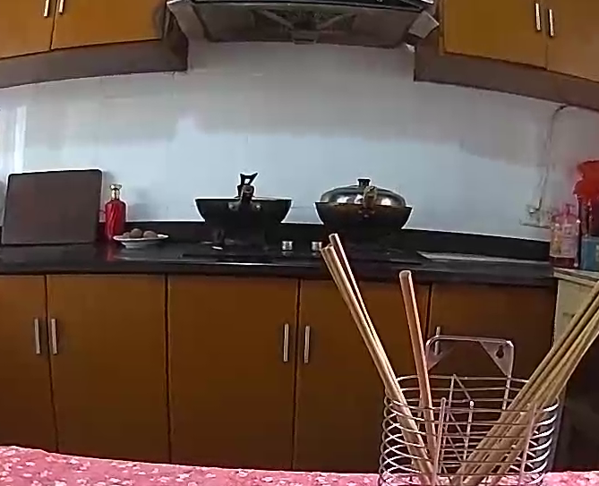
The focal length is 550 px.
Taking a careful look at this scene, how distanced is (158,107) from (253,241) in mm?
737

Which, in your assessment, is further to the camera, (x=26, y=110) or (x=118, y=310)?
(x=26, y=110)

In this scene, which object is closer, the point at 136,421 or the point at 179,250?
the point at 136,421

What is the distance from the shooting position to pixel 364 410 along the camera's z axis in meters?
1.60

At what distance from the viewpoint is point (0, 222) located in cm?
207.4

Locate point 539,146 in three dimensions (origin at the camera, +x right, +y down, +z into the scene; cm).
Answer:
(99.5, -44.2, 216.2)

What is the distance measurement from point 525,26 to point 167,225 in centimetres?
152.5

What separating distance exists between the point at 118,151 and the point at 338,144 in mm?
861

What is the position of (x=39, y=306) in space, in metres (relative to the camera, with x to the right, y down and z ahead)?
(-0.792, 0.166, 1.553)

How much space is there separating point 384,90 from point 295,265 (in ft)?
3.11

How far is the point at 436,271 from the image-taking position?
157.8 cm

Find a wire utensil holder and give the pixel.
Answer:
[467,481]

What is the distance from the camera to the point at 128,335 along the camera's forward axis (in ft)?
5.13

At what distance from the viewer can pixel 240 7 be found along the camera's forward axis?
1.73 metres

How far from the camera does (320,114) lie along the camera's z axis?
213.5 cm

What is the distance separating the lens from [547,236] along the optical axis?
2172 millimetres

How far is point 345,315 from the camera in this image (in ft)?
5.18

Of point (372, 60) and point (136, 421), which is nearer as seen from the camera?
point (136, 421)
